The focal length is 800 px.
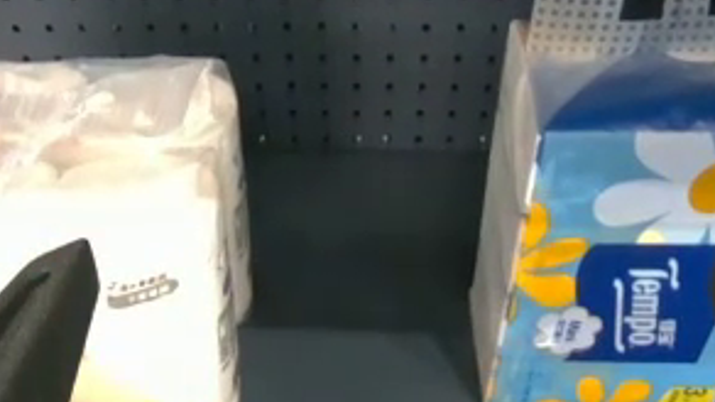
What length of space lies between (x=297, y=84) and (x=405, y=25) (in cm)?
9.3

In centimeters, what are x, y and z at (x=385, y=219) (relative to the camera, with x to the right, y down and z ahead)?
(2.1, 1.4, 58.9)

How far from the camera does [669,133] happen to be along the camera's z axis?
34.3cm

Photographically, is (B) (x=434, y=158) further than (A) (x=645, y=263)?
Yes

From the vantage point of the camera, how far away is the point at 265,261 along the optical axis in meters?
0.556

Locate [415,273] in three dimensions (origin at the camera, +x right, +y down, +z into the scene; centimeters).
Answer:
(4.0, 5.0, 55.2)

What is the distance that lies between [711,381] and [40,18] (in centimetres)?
51.0

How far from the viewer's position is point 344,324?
518mm

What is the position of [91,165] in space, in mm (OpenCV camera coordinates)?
(-127, -17, 387)

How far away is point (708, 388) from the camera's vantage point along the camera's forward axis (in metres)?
0.454

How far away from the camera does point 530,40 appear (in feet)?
1.211

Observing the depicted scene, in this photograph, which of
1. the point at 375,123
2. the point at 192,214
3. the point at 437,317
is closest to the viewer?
the point at 192,214

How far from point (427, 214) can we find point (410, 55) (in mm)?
116

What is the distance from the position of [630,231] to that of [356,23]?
0.286 meters

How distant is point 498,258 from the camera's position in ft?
1.428

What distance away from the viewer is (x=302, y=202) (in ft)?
1.971

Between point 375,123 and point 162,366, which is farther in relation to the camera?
point 375,123

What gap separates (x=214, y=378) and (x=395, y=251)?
0.190 meters

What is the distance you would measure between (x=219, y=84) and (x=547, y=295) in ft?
0.651

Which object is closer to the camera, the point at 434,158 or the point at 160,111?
the point at 160,111

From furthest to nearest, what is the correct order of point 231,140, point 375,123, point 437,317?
point 375,123 > point 437,317 > point 231,140

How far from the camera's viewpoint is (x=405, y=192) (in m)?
0.610

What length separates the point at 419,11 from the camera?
583 millimetres
